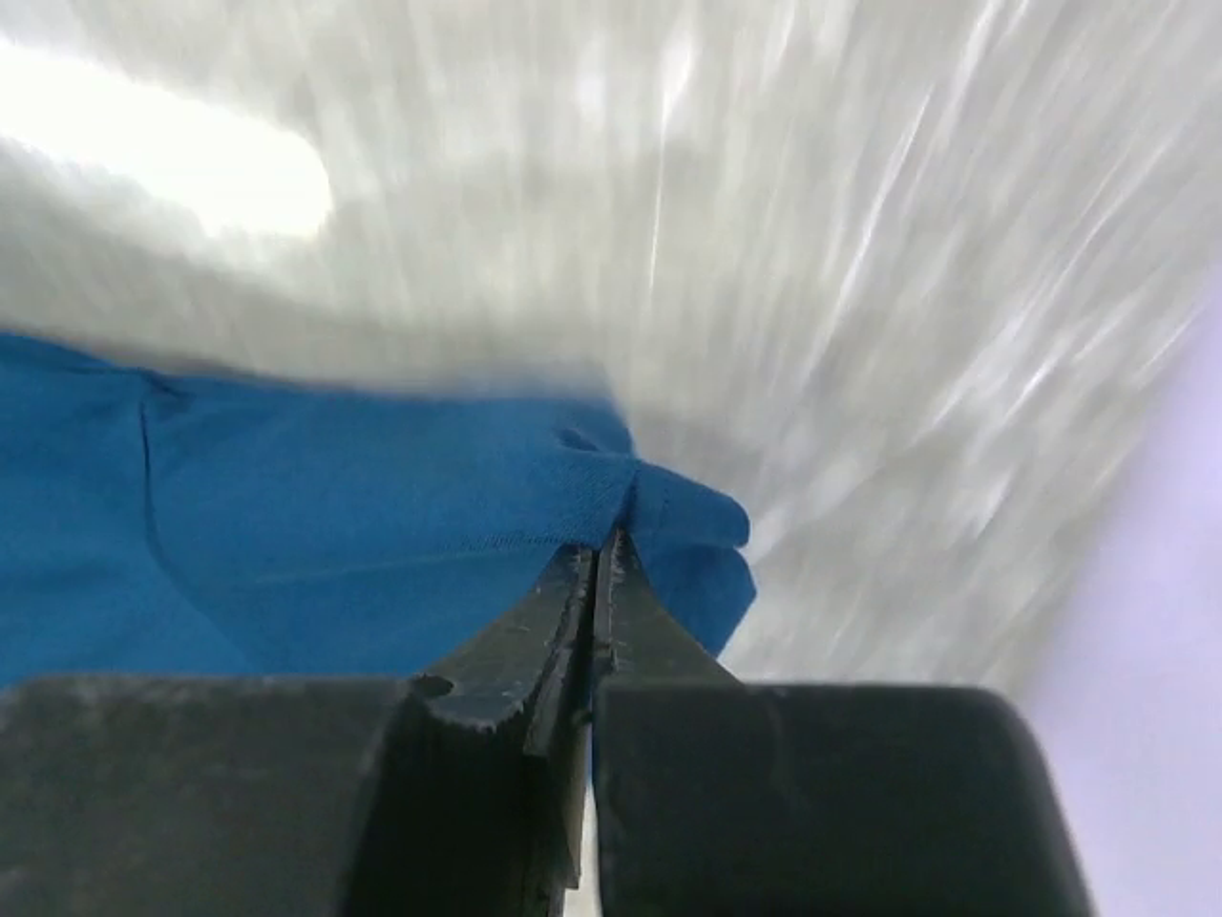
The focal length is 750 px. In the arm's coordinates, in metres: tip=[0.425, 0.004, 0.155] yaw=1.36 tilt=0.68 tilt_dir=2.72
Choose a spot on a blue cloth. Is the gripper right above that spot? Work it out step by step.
Blue cloth: at (214, 526)
Going straight down, the gripper lands at: (575, 484)
Error right in the picture ≈ -0.121 m
Error up in the picture ≈ -0.031 m
Picture right, in the arm's axes = (cos(yaw), sin(yaw)) = (cos(1.36), sin(1.36)) = (0.209, 0.978)
Picture up, in the arm's axes = (-sin(yaw), cos(yaw)) = (-0.978, 0.209)
Move = error right × picture right + error up × picture up = -0.121 × (0.209, 0.978) + (-0.031) × (-0.978, 0.209) = (0.005, -0.125) m
Goal = tip + move = (0.425, 0.004) + (0.005, -0.125) = (0.430, -0.121) m
Distance to move = √(0.005² + (-0.125)²) = 0.125 m
Lined up (within 0.02 m)? 0.125 ≥ 0.02, so no
